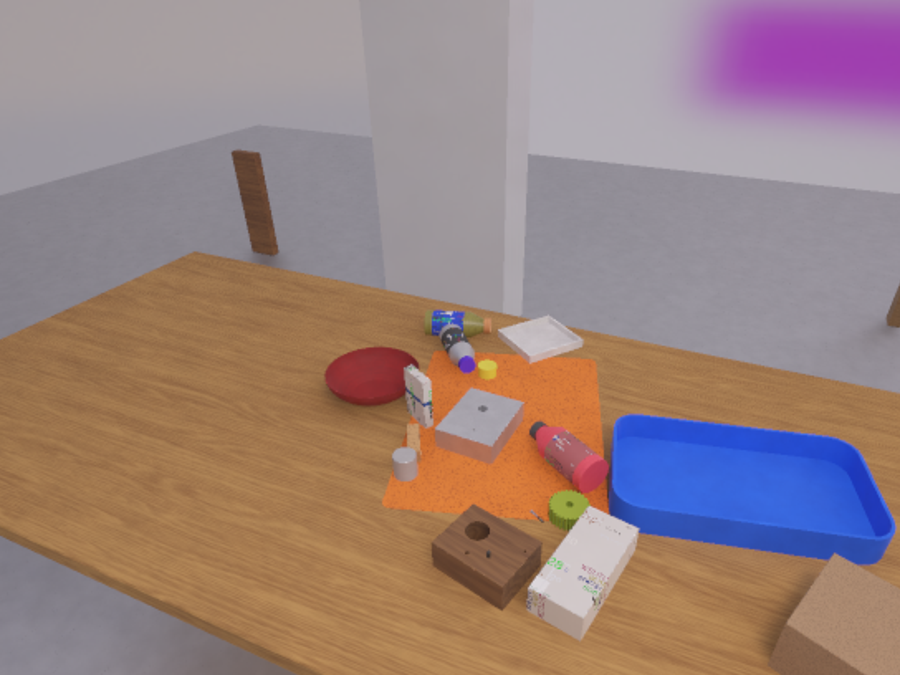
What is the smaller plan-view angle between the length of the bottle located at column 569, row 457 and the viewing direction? ~30 degrees
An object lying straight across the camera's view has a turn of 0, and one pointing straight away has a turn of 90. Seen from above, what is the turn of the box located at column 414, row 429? ~86 degrees
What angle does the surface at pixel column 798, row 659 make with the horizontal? ~90 degrees
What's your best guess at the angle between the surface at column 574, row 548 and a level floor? ~0 degrees
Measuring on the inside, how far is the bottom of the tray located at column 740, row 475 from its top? ~4.2 centimeters
